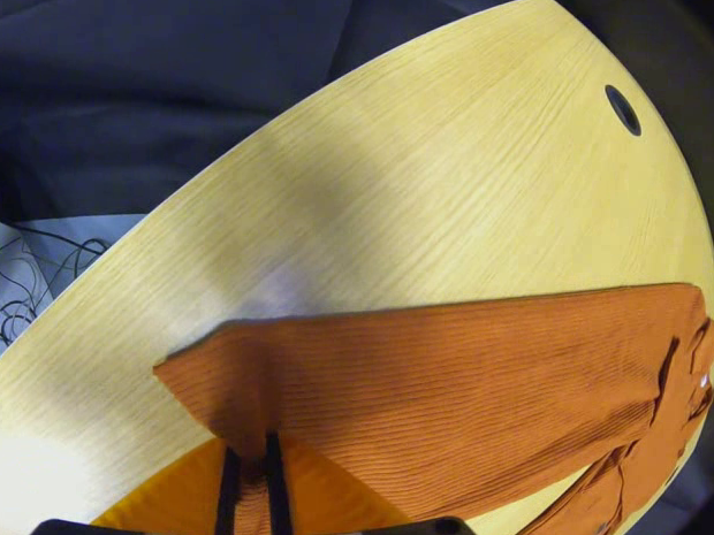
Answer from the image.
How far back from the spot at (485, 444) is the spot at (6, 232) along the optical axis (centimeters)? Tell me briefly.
About 48.1 cm further away.
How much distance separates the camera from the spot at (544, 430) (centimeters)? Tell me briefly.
17.5 cm, roughly.
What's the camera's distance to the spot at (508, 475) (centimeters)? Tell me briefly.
I'd say 16.6 cm.
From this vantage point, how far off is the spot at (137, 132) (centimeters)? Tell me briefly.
Maybe 65.9 cm.
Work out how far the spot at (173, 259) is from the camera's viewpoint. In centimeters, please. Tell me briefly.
11.9 cm or so.
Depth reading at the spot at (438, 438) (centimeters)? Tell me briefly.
14.9 cm, roughly.
